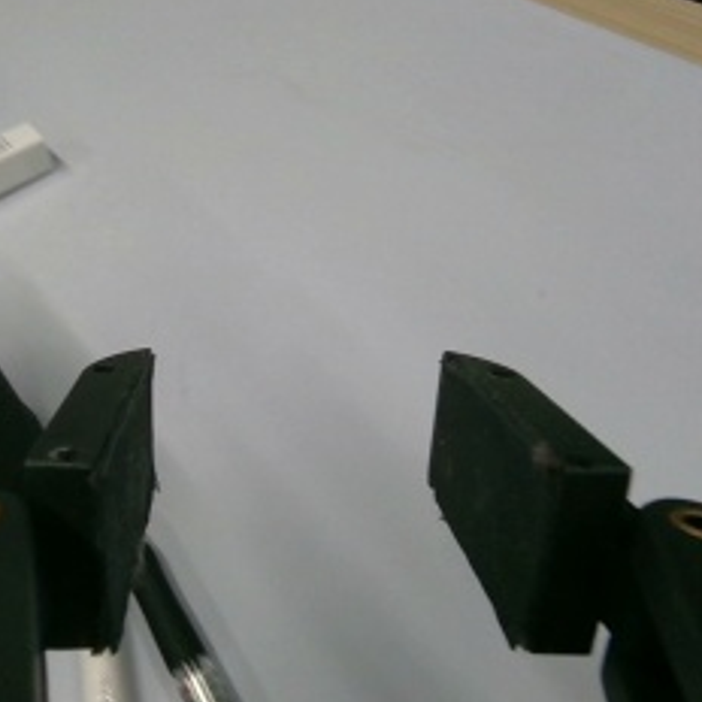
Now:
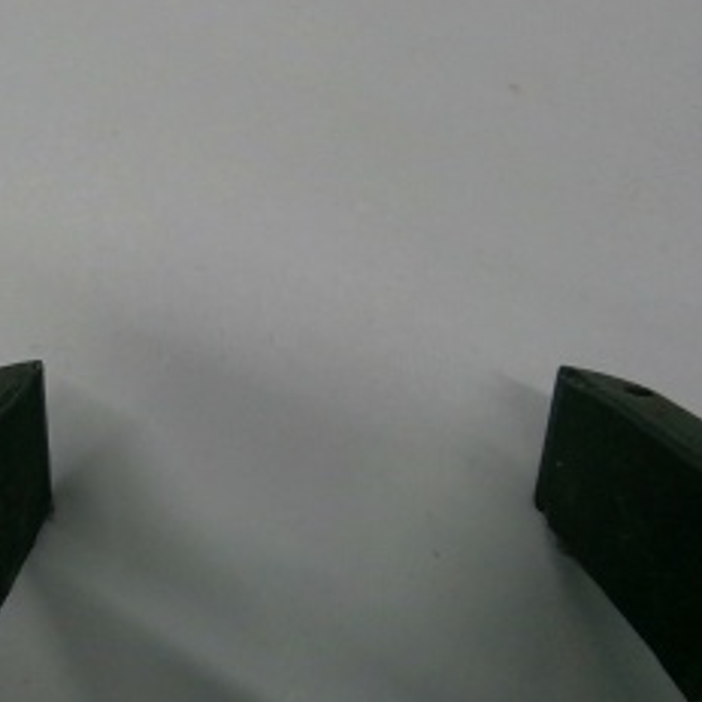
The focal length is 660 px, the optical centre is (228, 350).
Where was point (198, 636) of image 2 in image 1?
out of view
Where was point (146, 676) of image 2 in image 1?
out of view
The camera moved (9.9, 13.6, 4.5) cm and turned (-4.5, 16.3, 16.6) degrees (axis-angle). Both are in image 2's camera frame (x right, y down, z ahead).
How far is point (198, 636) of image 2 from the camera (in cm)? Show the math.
Same point in image 1: out of view, so can't triangulate
Depth ≈ 9.2 cm
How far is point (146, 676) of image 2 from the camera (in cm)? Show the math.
Same point in image 1: out of view, so can't triangulate
Depth ≈ 9.0 cm
